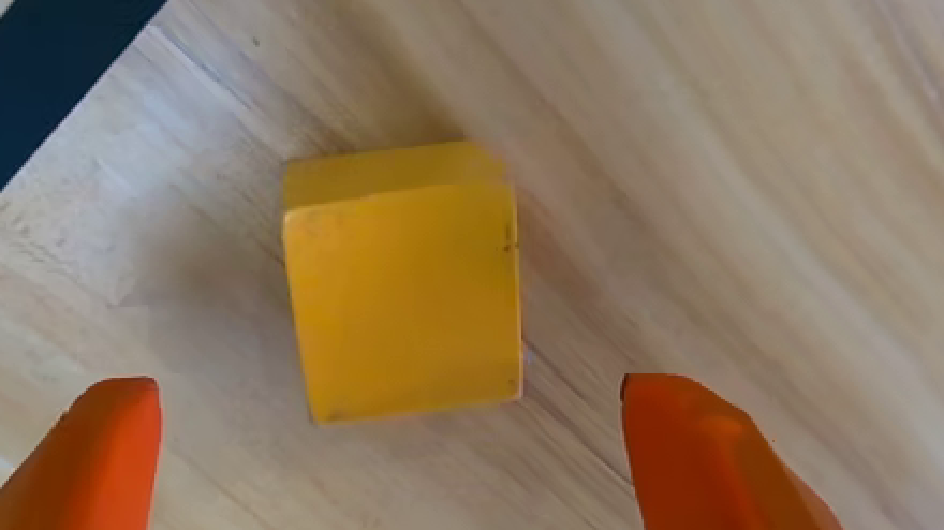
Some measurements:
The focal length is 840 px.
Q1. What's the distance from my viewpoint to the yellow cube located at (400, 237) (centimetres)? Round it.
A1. Somewhere near 14 centimetres.

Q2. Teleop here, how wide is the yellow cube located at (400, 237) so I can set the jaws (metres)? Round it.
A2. Maybe 0.04 metres.

